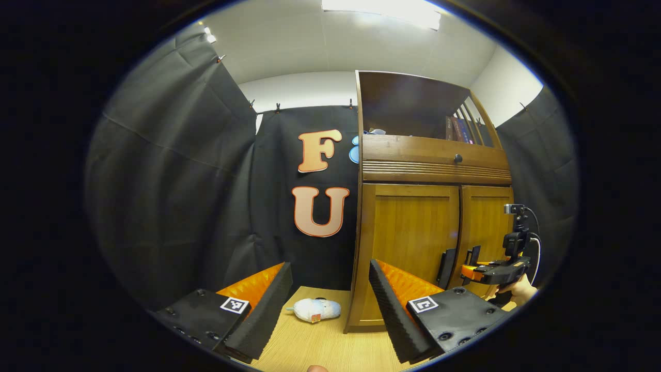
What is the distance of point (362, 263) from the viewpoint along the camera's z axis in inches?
14.29

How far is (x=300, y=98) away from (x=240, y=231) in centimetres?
180.3

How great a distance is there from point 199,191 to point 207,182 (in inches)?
2.71

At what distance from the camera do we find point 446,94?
55.1 centimetres

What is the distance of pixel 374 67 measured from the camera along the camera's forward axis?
67.00 inches

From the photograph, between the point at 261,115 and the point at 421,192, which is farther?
the point at 261,115

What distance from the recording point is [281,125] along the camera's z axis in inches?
43.21

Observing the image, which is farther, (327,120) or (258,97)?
(258,97)

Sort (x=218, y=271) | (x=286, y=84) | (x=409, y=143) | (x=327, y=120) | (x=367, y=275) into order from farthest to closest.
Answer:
1. (x=286, y=84)
2. (x=327, y=120)
3. (x=218, y=271)
4. (x=409, y=143)
5. (x=367, y=275)

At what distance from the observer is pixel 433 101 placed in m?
0.628

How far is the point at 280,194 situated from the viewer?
99.2 cm

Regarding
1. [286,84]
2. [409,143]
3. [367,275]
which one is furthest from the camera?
[286,84]

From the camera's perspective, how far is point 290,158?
3.340 ft

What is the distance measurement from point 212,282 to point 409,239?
2.787ft

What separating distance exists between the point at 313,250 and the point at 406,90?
3.683ft

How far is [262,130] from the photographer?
42.28 inches

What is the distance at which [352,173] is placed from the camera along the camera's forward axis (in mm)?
956

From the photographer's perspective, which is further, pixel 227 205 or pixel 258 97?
pixel 258 97

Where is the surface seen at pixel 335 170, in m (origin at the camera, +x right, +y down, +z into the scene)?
(0.038, -0.121, 0.972)

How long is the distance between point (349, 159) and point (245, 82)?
9.031ft

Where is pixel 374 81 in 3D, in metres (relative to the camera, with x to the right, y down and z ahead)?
(0.213, -0.573, 0.607)

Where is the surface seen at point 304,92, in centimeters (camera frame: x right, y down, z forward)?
(-31.3, -138.2, 175.4)

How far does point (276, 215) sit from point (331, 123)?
77.9 centimetres
